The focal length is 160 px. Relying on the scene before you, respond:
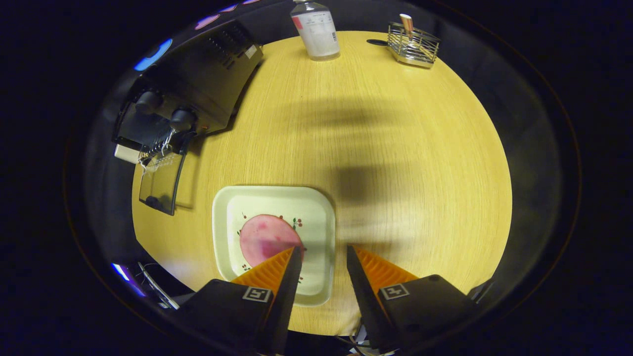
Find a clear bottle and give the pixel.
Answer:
(316,32)

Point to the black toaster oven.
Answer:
(207, 78)

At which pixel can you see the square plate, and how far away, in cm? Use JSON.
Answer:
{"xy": [316, 212], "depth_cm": 16.1}

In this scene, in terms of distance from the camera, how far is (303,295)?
0.493 ft

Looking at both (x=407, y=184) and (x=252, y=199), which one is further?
(x=252, y=199)

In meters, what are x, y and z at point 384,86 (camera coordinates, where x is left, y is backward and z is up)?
(-0.086, -0.167, 0.151)

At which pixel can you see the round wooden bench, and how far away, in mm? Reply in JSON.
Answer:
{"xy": [395, 148], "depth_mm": 155}

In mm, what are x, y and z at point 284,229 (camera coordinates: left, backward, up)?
(39, -163, -54)

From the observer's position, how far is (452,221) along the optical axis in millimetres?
131

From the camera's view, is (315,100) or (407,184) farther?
(315,100)

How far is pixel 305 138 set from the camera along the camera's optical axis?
0.580 ft

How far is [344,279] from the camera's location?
0.147 m

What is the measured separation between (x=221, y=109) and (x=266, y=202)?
160mm

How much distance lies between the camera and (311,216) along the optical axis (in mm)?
162

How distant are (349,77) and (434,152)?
0.533 feet

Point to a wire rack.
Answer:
(413, 47)

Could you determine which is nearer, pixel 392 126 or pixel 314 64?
pixel 392 126

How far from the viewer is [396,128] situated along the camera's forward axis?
15.8cm

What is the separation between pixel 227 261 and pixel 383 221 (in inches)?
8.11

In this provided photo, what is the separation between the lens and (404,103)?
159 millimetres

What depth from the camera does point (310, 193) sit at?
6.22 inches

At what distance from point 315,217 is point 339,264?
0.210 ft
